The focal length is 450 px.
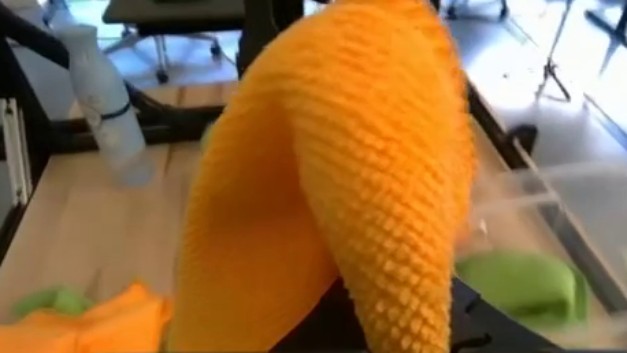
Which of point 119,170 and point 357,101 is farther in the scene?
point 119,170

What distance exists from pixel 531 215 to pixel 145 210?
0.56m

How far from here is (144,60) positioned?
9.056 ft

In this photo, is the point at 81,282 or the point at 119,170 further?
the point at 119,170

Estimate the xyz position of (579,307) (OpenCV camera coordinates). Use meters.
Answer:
(0.233, 0.115, 0.365)

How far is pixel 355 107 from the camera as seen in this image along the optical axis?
74mm

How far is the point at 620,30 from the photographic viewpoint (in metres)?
2.92

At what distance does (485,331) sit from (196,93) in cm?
87.6

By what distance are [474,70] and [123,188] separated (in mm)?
2438

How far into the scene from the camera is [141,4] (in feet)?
3.45

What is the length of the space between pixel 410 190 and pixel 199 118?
0.74 meters

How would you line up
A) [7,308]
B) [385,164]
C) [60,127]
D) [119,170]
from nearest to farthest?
[385,164] < [7,308] < [119,170] < [60,127]

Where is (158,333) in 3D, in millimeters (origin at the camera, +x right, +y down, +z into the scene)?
(-157, 160, 461)

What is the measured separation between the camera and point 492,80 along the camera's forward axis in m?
2.57

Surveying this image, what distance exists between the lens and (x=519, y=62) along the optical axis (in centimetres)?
271.9

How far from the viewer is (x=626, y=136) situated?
212.9 centimetres

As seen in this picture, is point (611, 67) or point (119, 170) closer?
point (119, 170)

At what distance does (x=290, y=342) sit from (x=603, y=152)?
8.025 feet

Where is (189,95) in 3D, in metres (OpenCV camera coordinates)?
(-0.235, -0.156, 0.878)

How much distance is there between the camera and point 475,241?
0.58m

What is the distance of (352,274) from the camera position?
0.234 feet

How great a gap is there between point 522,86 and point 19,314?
2.61 m

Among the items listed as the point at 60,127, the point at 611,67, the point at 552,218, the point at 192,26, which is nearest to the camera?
the point at 552,218
